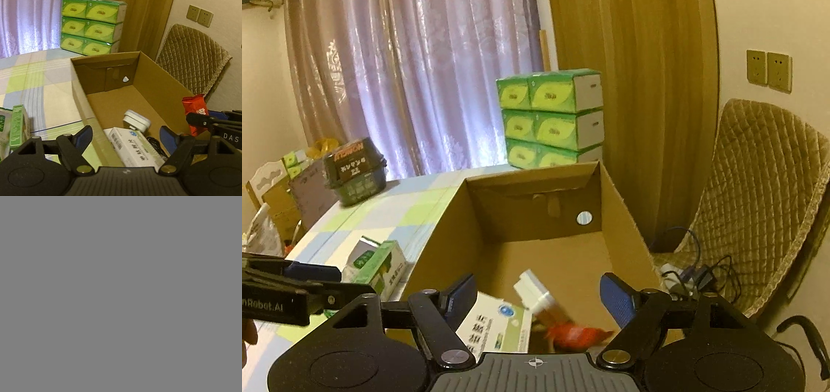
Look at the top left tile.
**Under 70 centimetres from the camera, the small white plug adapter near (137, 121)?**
yes

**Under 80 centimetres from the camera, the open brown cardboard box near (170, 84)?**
yes

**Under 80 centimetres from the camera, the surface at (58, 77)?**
yes

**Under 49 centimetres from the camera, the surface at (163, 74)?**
yes

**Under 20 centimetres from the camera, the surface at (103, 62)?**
no

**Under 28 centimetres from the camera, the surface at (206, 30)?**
no

